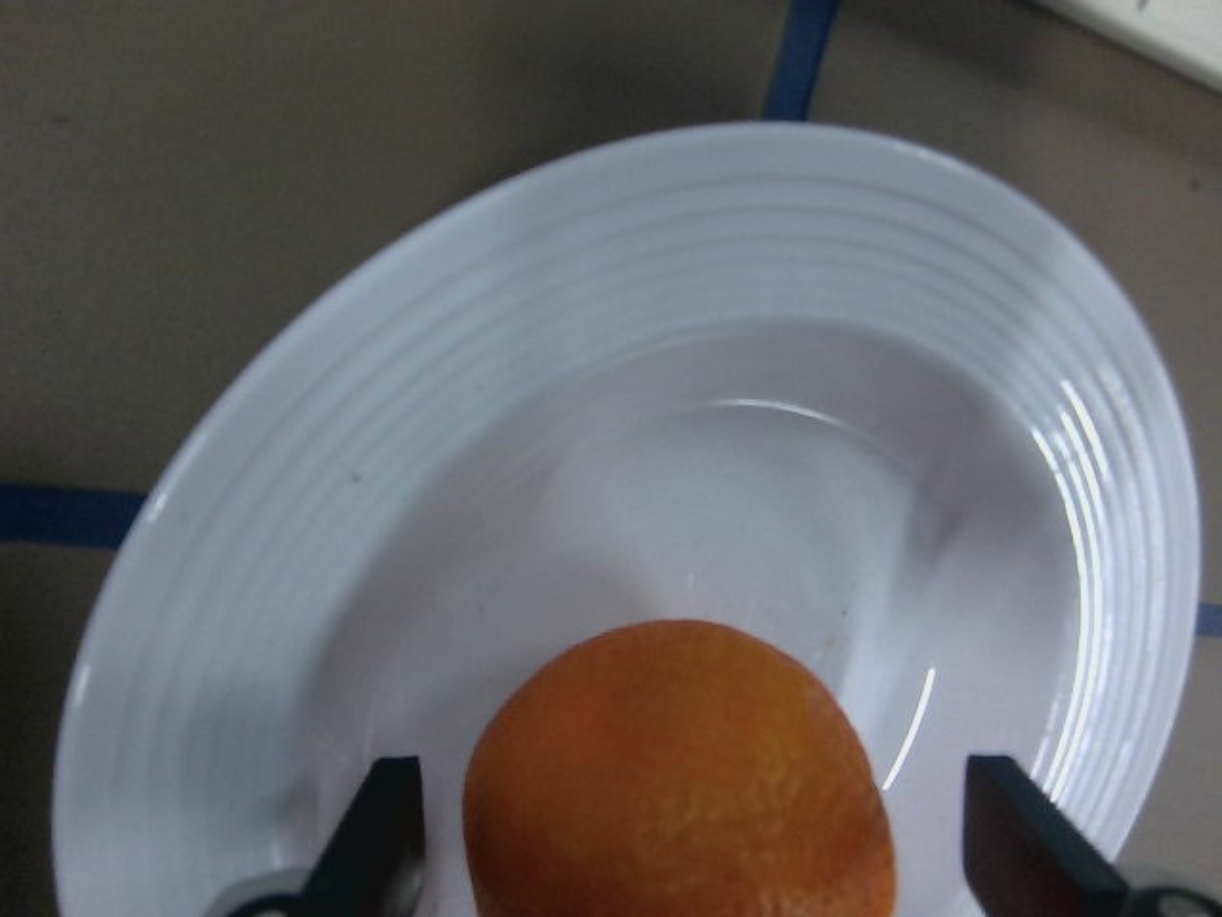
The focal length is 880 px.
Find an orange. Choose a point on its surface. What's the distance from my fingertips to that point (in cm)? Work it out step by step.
Where the fingertips would meet: pixel (684, 778), depth ≈ 16.0 cm
Orange: pixel (673, 772), depth ≈ 14.8 cm
Forward = object depth − fingertip depth = 14.8 − 16.0 = -1.2 cm
Right of the fingertips ≈ -0.3 cm
Down from the fingertips ≈ -0.5 cm
Straight-line distance = √(forward² + right² + down²) = √((-1.2)² + (-0.3)² + (-0.5)²) = 1.3 cm
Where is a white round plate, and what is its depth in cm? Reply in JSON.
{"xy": [791, 383], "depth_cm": 18.6}
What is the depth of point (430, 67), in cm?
16.8
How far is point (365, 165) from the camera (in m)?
0.17
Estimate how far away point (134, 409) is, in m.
0.17
